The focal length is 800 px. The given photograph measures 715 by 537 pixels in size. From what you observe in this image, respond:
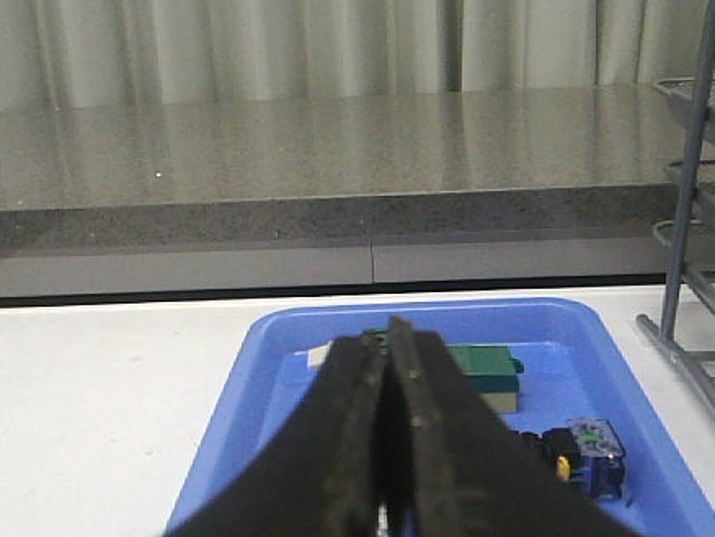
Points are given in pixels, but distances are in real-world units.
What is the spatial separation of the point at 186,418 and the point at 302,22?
81.3 centimetres

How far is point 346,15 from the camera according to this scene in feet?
3.869

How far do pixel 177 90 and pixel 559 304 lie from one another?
83.8cm

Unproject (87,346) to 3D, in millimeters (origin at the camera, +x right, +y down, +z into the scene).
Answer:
(-226, 65, 692)

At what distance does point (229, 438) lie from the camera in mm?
492

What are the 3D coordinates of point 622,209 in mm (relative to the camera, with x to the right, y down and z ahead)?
(239, -53, 712)

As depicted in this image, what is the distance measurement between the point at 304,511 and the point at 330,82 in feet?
3.979

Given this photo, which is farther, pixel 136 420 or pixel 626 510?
pixel 136 420

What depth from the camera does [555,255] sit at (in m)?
0.737

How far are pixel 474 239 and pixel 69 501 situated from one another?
402 mm

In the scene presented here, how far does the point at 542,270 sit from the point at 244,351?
0.996 feet

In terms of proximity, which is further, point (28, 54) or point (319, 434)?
point (28, 54)

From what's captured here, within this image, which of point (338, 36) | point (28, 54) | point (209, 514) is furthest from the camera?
point (28, 54)

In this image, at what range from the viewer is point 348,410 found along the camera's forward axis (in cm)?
9.5

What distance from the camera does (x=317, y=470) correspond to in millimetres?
82

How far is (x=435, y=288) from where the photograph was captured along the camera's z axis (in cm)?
76.0

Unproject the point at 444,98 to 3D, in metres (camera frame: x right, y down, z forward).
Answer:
(0.130, -0.252, 1.169)

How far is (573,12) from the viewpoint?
1.161 m

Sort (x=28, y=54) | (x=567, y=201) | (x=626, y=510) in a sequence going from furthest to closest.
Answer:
1. (x=28, y=54)
2. (x=567, y=201)
3. (x=626, y=510)

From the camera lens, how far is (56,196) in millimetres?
784

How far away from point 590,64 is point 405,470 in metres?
1.203

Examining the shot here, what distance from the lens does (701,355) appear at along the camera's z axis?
0.580 m

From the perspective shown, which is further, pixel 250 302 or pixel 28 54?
pixel 28 54
